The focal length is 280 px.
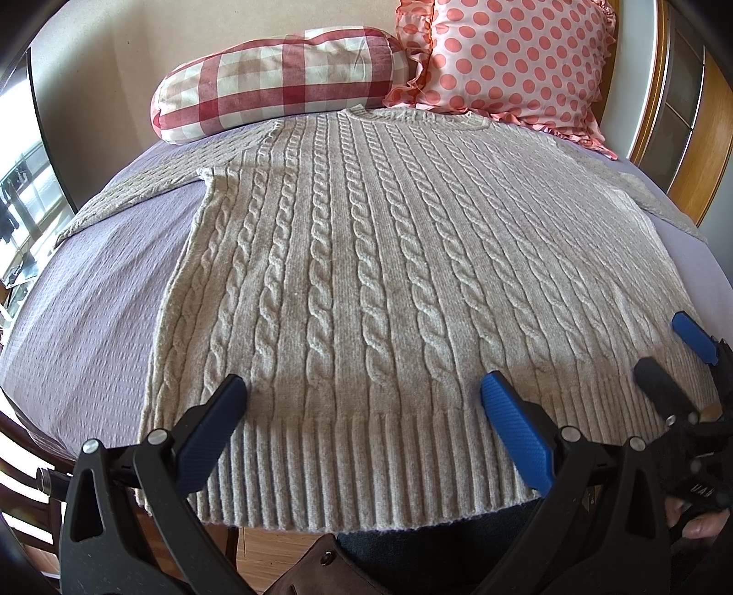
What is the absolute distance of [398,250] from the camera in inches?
6.40

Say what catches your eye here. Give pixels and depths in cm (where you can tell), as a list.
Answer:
- pink polka-dot cushion [512,55]
- red checked bolster pillow [284,78]: 30.1 cm
- lavender bed cover [91,297]
- beige cable-knit sweater [366,256]
- wooden floor [284,544]

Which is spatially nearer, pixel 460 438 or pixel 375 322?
pixel 460 438

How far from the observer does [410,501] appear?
0.08 meters

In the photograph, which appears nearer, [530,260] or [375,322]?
[375,322]

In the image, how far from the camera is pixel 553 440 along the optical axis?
0.06m

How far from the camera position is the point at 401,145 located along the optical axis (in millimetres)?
264

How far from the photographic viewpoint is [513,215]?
188 mm

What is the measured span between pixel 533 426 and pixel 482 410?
0.119 feet

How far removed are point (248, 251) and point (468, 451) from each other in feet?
0.54

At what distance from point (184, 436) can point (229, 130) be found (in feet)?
1.49

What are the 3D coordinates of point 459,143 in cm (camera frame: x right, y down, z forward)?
(11.1, -18.6, 27.7)

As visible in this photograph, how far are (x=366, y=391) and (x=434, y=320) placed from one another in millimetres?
48

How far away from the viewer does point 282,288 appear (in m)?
0.14

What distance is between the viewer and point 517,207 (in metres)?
0.20

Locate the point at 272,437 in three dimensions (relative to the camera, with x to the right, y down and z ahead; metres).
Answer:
(-0.037, 0.055, 0.100)

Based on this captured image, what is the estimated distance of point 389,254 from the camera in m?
0.16
